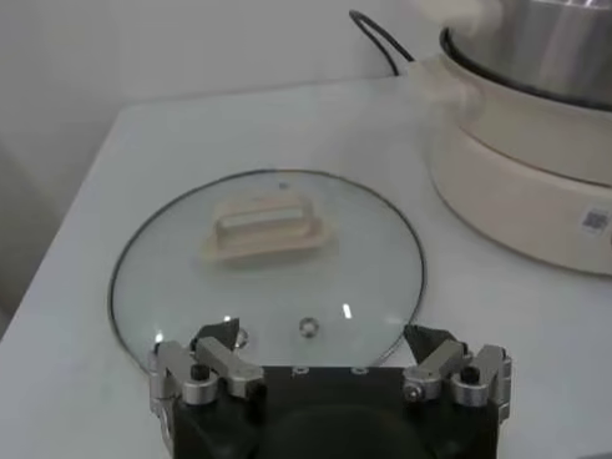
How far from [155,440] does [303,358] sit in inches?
4.19

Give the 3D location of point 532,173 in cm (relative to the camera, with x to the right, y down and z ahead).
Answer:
(17.2, -4.2, 31.5)

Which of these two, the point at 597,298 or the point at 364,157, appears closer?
the point at 597,298

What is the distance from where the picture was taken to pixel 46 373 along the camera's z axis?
0.954 feet

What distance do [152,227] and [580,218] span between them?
0.372 meters

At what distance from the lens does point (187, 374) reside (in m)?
0.146

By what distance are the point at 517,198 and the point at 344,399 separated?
0.258 meters

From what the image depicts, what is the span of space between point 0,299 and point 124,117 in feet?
1.496

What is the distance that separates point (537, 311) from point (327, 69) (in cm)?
47.4

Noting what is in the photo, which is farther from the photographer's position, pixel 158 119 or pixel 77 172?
pixel 77 172

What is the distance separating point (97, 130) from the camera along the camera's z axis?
63.0cm

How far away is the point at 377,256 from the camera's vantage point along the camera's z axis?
362 millimetres

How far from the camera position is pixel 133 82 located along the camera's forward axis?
60.3cm

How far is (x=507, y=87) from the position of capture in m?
0.291

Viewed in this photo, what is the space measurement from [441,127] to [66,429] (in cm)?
38.6

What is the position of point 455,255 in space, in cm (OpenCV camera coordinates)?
(13.3, 2.3, 36.7)

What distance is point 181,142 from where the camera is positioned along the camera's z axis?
0.541 metres

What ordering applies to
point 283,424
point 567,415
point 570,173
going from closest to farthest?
point 283,424 < point 567,415 < point 570,173

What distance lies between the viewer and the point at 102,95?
23.76 inches

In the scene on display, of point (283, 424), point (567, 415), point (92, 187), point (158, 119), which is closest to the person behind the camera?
point (283, 424)

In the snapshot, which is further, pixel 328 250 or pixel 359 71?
pixel 359 71

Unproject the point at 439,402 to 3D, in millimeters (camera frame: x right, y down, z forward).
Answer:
(48, 62, 146)

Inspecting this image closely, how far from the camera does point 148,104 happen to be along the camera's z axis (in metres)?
0.628
